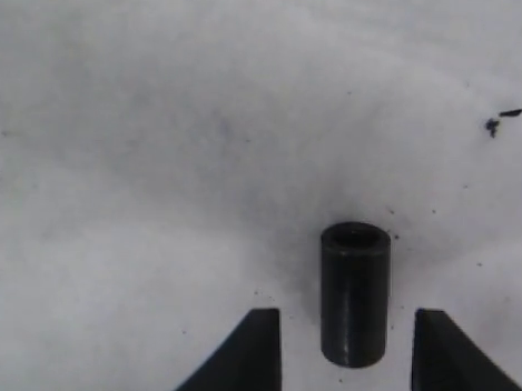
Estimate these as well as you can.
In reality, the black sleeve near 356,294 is 1.7 cm wide.
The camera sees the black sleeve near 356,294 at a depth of 13.3 cm.
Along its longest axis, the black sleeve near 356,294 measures 3.7 cm.
